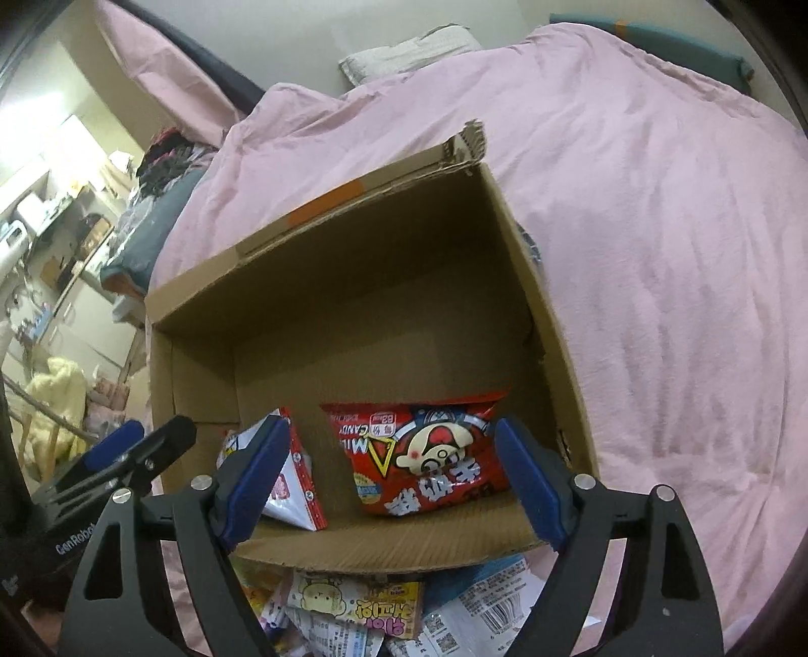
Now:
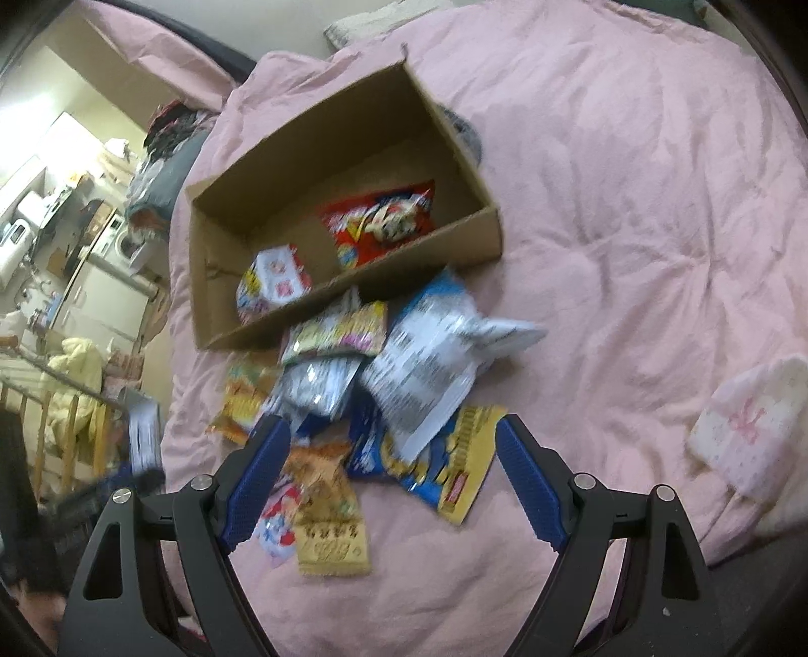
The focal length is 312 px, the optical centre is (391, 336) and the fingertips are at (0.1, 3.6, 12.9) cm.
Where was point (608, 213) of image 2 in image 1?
[695, 421]
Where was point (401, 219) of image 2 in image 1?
[451, 452]
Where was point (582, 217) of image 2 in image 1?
[663, 422]
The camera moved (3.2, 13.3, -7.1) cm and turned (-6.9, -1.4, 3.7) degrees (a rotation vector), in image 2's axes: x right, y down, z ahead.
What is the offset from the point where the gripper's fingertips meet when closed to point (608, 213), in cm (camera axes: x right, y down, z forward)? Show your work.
In image 1: (695, 421)
Lens distortion: too large to triangulate
Estimated depth ≈ 20.1 cm
Right of the camera ≈ 18.4 cm
Down from the camera ≈ -10.5 cm
Offset = (right, down, depth) - fingertips = (18.4, -10.5, 20.1) - (0.1, 3.6, 12.9) = (18.3, -14.1, 7.2) cm
Is that point where the fingertips would close? no
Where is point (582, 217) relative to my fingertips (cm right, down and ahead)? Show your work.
In image 1: (663, 422)
Lens distortion: too large to triangulate
Estimated depth ≈ 21.8 cm
Right of the camera ≈ 16.4 cm
Down from the camera ≈ -10.3 cm
Offset = (right, down, depth) - fingertips = (16.4, -10.3, 21.8) - (0.1, 3.6, 12.9) = (16.3, -13.9, 8.9) cm
Is that point where the fingertips would close? no
